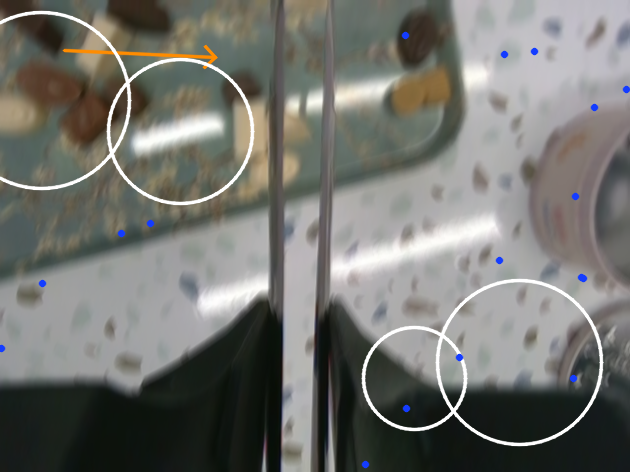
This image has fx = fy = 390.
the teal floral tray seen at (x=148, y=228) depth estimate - 282 mm.
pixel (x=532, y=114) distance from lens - 293 mm.
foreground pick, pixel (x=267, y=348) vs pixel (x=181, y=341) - Pixel (x=267, y=348).
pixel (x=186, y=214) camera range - 284 mm.
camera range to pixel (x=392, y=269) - 311 mm.
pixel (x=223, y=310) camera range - 308 mm.
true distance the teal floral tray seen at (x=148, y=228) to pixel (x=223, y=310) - 86 mm.
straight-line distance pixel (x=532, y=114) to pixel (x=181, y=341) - 330 mm.
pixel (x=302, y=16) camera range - 261 mm.
